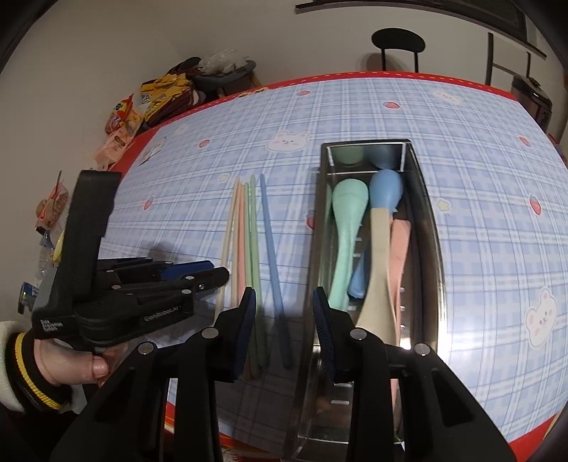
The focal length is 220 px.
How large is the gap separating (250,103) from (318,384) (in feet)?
1.655

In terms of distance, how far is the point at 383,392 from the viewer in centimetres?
4.8

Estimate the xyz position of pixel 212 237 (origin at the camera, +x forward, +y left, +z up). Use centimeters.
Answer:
(25.5, 8.6, -0.7)

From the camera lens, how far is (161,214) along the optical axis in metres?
0.320

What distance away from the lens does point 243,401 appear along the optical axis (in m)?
0.149

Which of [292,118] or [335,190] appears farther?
[292,118]

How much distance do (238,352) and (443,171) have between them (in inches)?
10.51

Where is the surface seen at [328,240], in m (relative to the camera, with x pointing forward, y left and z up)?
(0.182, -0.037, -0.008)

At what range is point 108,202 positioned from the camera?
0.092 metres

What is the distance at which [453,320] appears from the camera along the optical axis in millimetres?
129

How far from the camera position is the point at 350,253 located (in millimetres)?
184

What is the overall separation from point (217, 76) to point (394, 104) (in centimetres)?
90.3

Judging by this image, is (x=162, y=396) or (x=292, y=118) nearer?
(x=162, y=396)

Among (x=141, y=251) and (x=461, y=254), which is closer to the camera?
(x=461, y=254)

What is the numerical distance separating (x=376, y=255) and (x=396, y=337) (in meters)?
0.064

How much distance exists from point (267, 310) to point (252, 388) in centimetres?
7.5

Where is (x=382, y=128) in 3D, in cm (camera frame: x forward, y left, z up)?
(26.4, -13.9, 14.6)

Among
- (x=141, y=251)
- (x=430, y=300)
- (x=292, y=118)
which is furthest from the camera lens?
(x=292, y=118)

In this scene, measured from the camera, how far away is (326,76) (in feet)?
1.334

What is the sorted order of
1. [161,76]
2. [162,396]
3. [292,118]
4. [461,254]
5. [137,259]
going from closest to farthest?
[162,396] → [461,254] → [137,259] → [292,118] → [161,76]

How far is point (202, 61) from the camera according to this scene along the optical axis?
32.42 inches

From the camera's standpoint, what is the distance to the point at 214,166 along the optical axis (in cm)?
33.3

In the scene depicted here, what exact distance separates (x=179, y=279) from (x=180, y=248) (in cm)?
12.1
